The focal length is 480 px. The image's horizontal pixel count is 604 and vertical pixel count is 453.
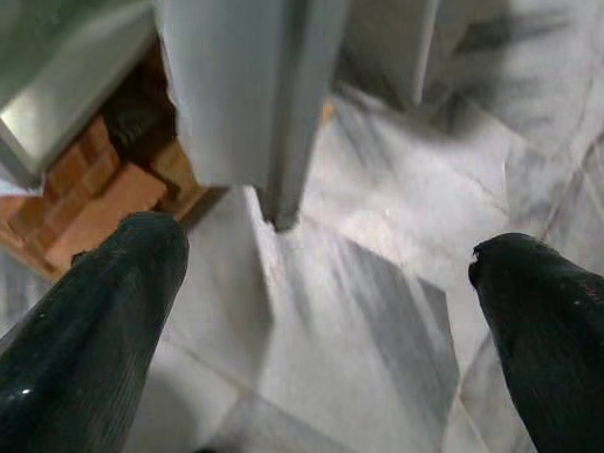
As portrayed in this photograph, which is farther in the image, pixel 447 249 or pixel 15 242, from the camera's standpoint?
pixel 447 249

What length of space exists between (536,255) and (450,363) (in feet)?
2.457

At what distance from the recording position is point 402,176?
0.891 metres

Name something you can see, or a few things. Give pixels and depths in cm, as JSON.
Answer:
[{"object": "marble floor", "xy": [379, 336], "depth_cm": 77.2}]

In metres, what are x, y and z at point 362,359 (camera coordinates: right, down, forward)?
(0.095, 0.212, 0.754)

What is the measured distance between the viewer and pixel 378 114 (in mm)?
932

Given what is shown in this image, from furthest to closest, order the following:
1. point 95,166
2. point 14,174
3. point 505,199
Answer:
point 505,199 → point 95,166 → point 14,174

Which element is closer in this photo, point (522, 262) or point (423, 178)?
point (522, 262)

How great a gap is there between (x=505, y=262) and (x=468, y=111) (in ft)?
3.167

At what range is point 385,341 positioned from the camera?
2.530 ft

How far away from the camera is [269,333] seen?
748 mm

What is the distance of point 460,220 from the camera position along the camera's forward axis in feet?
2.888

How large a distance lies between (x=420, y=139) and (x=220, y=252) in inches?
17.61

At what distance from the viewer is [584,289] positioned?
7.3 centimetres

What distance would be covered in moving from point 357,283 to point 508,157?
0.425 m

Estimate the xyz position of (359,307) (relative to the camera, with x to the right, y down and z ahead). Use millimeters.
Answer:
(95, 133, 785)

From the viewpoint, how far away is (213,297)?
0.754 metres

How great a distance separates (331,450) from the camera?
70.1 centimetres
